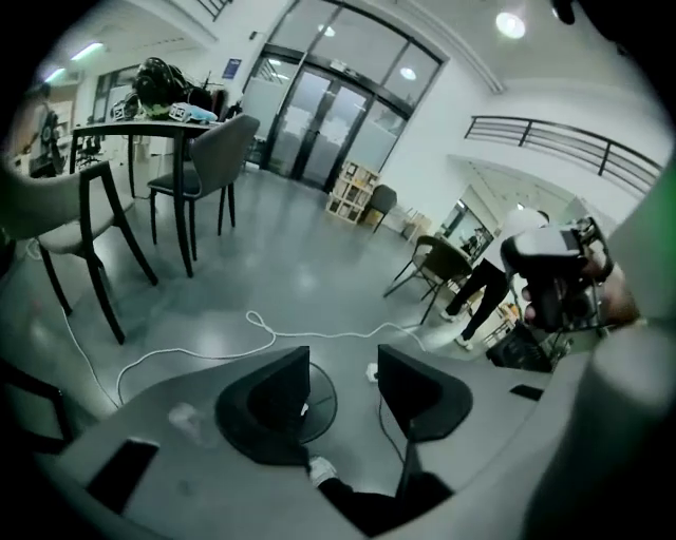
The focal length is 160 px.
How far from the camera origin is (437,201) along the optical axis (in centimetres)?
377.0

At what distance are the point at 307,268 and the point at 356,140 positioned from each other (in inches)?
134.12

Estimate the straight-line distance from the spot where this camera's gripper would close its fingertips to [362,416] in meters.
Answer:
0.785

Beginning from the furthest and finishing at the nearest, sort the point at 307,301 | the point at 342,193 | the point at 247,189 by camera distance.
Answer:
the point at 342,193, the point at 247,189, the point at 307,301

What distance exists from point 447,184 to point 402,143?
1.635m

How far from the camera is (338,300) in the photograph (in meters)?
1.113

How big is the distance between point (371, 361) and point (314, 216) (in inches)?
73.86

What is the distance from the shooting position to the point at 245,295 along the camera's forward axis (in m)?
0.792

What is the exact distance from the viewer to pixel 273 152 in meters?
2.888

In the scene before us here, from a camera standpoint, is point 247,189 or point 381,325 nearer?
point 381,325

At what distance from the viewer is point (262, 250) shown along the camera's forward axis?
113.0 centimetres

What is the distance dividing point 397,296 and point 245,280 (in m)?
1.310

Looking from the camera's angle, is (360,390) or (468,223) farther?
(468,223)

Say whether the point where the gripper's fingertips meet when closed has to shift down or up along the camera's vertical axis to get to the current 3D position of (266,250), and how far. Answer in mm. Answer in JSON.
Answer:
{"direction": "up", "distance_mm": 198}

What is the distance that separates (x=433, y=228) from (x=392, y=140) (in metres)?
2.640

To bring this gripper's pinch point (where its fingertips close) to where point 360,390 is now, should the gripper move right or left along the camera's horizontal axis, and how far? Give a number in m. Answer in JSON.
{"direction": "right", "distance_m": 0.084}

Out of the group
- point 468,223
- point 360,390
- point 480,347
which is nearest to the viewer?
point 360,390

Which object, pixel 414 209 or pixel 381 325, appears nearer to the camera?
pixel 381 325

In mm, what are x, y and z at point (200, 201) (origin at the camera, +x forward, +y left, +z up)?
(1191, 1380, 658)

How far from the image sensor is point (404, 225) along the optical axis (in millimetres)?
3921

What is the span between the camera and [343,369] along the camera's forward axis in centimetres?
73.3

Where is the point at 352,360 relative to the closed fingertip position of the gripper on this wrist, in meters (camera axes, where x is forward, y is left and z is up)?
(0.686, -0.047, -0.439)

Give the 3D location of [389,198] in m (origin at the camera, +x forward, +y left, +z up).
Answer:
(2.439, -0.771, 1.155)

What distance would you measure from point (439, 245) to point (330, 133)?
11.174ft

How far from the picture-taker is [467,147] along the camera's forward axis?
2.483 metres

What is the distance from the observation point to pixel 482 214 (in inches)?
176.54

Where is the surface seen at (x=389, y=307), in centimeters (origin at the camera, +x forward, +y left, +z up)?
(131.9, -40.3, -32.7)
